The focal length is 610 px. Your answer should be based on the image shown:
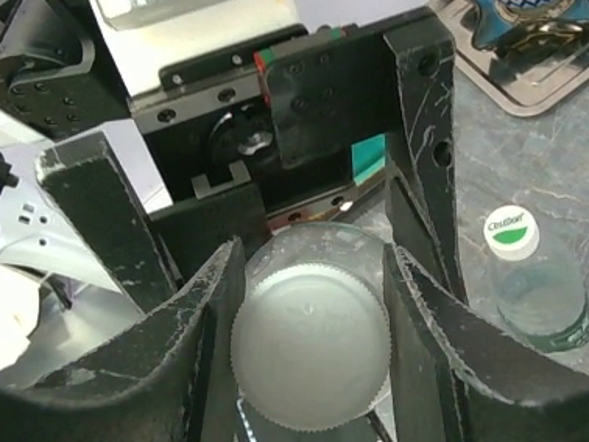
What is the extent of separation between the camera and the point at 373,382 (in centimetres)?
11.7

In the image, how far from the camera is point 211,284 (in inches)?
4.62

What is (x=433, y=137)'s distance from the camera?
0.202 meters

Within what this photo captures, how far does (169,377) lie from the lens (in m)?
0.077

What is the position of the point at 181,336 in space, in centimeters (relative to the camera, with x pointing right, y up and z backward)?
(-1.6, -1.7, -9.2)

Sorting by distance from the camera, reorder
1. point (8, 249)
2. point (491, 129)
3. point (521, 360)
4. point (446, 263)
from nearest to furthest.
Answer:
point (521, 360)
point (446, 263)
point (8, 249)
point (491, 129)

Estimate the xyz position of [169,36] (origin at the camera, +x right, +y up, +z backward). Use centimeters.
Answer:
(-3.9, 5.7, -18.8)

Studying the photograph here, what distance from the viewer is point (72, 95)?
0.274 m

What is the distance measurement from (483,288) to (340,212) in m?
0.197

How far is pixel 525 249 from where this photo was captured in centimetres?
36.7

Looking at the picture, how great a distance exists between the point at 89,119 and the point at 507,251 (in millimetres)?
250

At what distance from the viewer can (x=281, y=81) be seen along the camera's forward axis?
0.189 meters

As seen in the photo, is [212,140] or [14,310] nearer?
[212,140]

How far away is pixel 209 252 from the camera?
0.775ft

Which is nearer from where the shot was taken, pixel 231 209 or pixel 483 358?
pixel 483 358

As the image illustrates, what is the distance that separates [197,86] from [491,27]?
0.601m

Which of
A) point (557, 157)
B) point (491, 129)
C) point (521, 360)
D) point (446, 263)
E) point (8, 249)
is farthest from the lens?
point (491, 129)

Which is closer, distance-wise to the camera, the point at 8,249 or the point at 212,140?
the point at 212,140

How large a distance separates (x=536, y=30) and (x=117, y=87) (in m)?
0.566

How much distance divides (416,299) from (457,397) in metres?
0.038

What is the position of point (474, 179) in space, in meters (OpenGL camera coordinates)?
(0.198, 0.045, -0.661)

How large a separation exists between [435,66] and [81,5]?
14.9cm

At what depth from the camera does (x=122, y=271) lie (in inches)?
7.64
